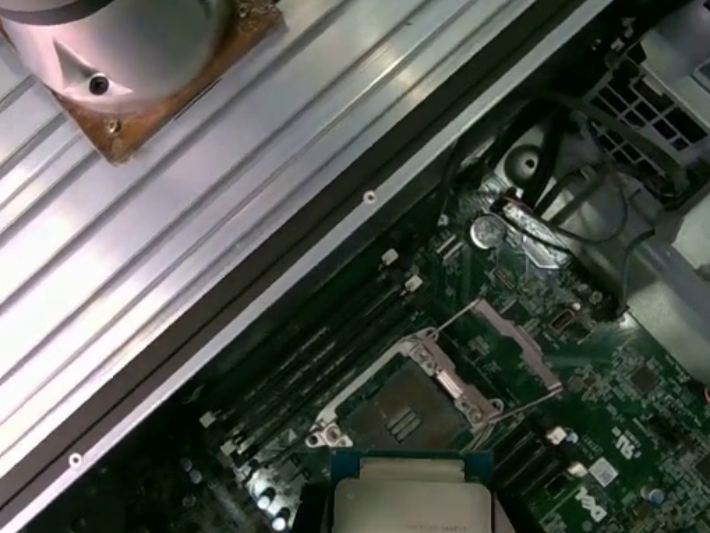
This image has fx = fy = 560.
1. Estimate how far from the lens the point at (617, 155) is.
About 340 mm
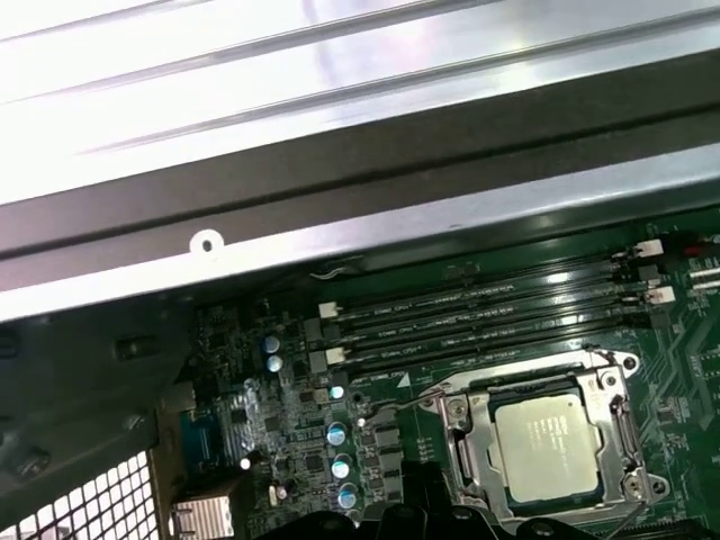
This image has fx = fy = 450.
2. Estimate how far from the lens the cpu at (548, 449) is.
About 195 mm
